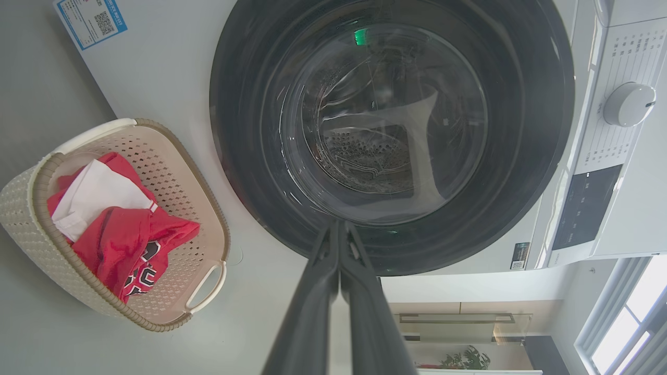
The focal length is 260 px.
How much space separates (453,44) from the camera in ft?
1.07

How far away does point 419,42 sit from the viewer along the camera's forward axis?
33.1 centimetres

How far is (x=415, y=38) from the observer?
1.082 feet

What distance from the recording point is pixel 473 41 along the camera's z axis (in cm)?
31.2

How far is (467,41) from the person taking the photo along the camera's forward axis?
1.040ft

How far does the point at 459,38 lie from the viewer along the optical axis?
31.7 cm
